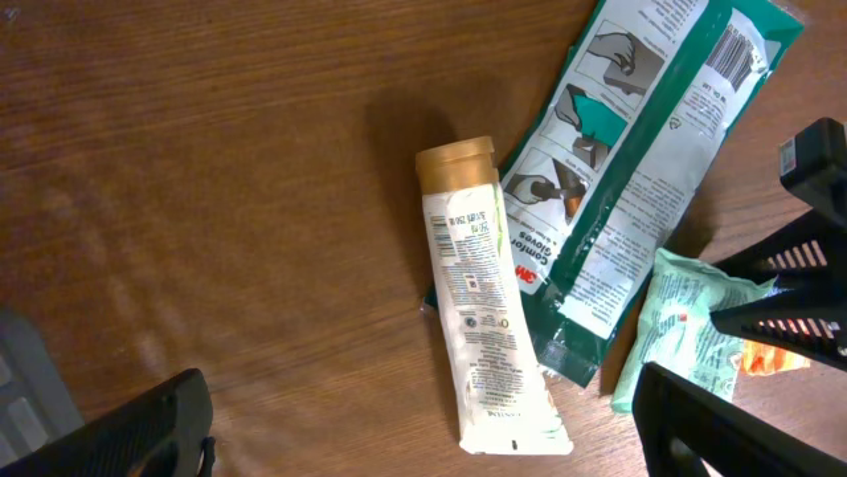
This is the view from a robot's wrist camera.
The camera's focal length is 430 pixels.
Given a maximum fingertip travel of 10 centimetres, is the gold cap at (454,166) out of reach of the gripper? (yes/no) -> Yes.
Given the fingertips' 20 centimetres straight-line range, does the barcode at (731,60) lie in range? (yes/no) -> No.
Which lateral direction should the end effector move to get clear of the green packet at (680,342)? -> left
